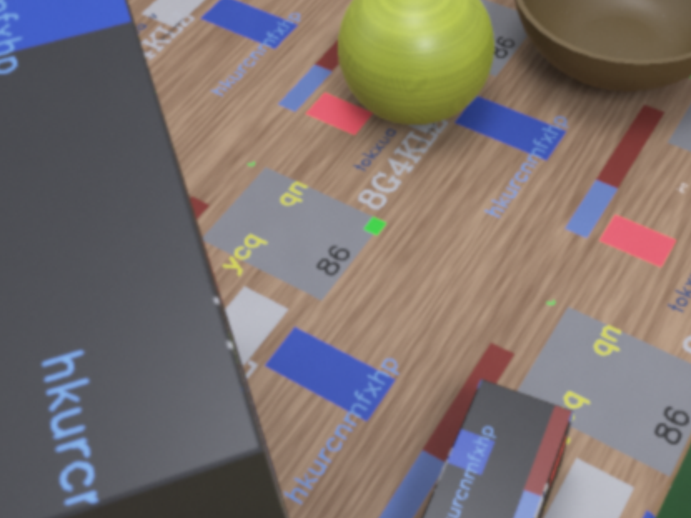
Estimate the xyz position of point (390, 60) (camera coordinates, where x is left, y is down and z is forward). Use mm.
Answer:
(-22, -97, 484)

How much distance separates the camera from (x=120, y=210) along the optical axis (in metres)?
0.238

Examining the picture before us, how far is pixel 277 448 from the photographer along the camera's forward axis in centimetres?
43.0

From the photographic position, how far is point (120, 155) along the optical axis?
0.249 meters

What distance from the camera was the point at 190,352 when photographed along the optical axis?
0.213 metres

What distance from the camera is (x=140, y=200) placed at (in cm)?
24.0

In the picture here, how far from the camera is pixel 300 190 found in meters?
0.517

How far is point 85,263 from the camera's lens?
23.0 cm

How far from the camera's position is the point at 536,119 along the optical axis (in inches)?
21.06

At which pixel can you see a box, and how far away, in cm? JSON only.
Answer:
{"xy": [97, 352], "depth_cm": 21.5}
